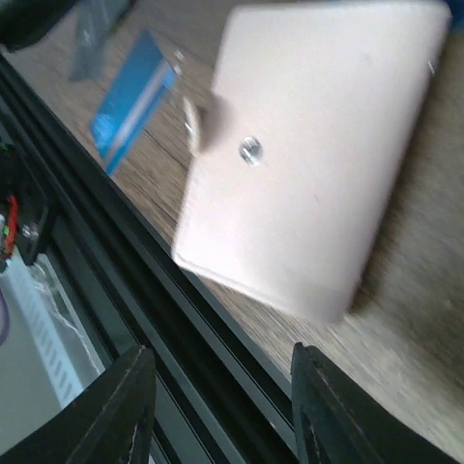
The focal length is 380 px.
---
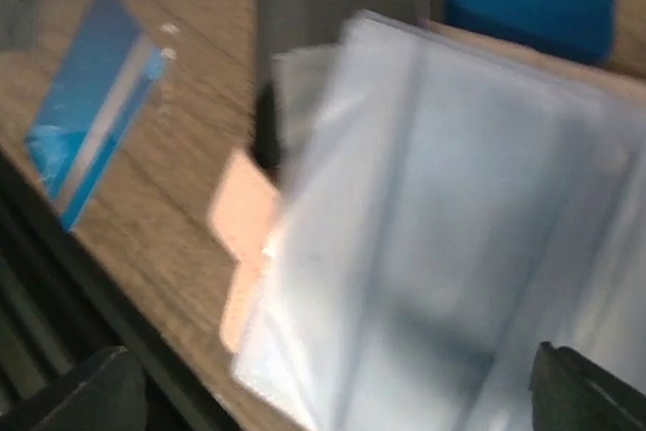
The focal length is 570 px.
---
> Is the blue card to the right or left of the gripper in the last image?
Left.
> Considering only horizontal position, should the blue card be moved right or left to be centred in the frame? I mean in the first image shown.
Right.
